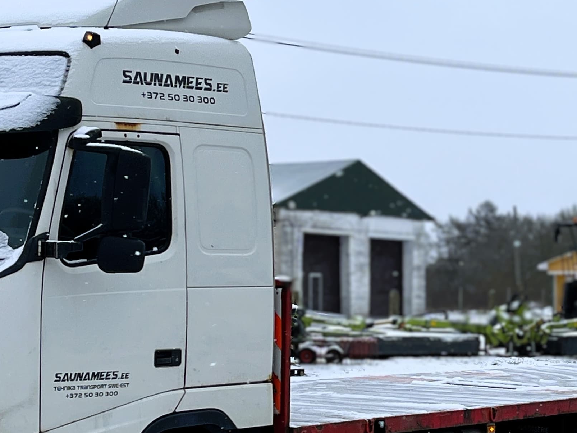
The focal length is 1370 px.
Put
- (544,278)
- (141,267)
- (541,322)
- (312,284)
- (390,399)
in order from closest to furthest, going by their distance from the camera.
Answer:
(141,267) → (390,399) → (541,322) → (312,284) → (544,278)

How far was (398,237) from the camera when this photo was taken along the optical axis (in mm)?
51241

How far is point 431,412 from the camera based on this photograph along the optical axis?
9.11 meters

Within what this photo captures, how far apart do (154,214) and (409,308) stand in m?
44.0

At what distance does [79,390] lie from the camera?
7134mm

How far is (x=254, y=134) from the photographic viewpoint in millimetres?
8116

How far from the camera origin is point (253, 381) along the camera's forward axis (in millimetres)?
8031

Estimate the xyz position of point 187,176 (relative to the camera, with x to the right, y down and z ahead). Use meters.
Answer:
(-0.56, -0.22, 7.67)

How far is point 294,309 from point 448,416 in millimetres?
4955

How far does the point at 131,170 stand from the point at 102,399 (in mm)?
1211

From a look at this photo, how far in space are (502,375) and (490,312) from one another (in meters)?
30.3

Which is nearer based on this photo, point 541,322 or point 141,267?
point 141,267

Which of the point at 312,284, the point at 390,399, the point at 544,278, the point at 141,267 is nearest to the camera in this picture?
the point at 141,267

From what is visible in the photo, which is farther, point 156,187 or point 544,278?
point 544,278

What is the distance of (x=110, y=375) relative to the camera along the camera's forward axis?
7.26 m

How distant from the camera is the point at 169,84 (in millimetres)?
7742

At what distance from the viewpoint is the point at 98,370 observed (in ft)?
23.6

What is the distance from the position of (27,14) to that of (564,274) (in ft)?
96.5

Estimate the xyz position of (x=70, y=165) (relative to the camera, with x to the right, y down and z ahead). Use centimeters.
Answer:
(-111, -26, 716)

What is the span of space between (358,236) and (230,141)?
4162 cm

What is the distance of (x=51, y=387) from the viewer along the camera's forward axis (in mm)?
7004

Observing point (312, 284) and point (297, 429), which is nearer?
point (297, 429)

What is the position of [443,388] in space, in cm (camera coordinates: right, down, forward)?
(127, 141, 1112)
